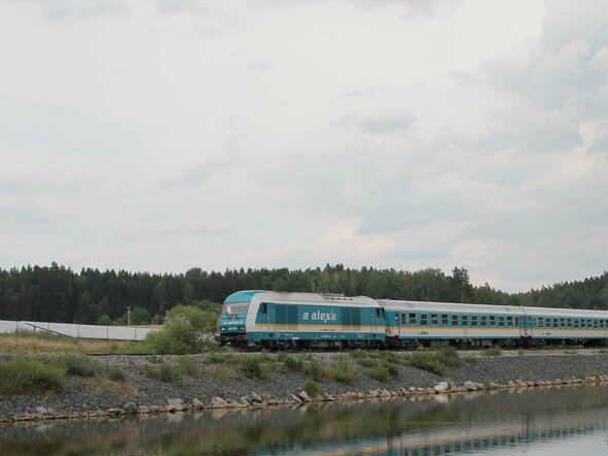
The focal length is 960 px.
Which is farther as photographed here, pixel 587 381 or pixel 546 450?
pixel 587 381

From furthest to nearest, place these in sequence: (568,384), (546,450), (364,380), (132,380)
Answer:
(568,384)
(364,380)
(132,380)
(546,450)

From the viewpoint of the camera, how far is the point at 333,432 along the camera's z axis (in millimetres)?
29433

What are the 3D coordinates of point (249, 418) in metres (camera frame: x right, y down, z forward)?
(-1.92, 6.77, 34.23)

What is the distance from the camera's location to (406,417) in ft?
112

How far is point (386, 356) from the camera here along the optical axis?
162 ft

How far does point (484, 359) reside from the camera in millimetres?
54467

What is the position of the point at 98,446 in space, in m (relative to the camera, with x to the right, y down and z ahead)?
(-5.54, 5.95, 26.68)

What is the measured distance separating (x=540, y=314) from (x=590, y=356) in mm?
5489

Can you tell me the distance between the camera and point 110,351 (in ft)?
160

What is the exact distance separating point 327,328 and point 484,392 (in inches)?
361

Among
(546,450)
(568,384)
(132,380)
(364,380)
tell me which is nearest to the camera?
(546,450)

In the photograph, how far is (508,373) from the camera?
53.0 m

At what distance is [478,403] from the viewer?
131 feet

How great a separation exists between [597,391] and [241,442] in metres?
27.5

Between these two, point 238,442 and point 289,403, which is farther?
point 289,403

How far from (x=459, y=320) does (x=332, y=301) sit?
11.8 m

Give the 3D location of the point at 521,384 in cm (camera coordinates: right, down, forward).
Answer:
(1195, 860, 5152)

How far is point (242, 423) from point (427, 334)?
88.3 ft

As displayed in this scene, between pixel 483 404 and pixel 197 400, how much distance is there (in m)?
11.8

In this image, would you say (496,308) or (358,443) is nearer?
(358,443)

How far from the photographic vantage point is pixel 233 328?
4804 cm

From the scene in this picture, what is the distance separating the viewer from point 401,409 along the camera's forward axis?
37606 millimetres
